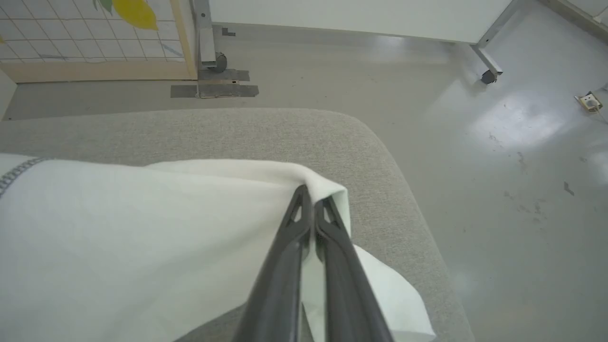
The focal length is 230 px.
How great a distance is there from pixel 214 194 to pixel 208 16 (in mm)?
727

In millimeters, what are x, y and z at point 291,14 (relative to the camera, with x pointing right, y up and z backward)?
(-36, 501, -737)

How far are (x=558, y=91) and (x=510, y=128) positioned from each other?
52.1cm

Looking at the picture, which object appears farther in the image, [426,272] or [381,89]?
[381,89]

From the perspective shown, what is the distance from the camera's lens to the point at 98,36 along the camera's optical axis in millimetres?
523

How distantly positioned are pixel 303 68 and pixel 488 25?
788 mm

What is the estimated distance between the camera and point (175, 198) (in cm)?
15.6

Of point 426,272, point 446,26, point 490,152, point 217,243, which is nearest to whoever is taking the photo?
point 217,243

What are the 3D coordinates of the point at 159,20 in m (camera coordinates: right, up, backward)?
(-0.332, 0.348, -0.521)

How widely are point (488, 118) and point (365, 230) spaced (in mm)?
958

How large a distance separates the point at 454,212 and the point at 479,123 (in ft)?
1.356

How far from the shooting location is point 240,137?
226 mm

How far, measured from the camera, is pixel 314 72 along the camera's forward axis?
0.809 m

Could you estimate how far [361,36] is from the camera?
95.6cm

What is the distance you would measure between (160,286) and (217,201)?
0.064 metres

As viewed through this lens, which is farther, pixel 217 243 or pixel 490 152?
pixel 490 152

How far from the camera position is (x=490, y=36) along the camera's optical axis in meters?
0.930

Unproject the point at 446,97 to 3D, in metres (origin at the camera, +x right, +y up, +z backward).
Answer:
(0.546, 0.279, -0.875)

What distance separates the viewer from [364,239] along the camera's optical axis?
0.196 m

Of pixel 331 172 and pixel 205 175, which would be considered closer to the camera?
pixel 205 175

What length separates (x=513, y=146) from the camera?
81.9 centimetres

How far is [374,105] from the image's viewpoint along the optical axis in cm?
78.7

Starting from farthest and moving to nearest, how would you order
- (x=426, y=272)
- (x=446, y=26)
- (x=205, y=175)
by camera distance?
(x=446, y=26)
(x=426, y=272)
(x=205, y=175)
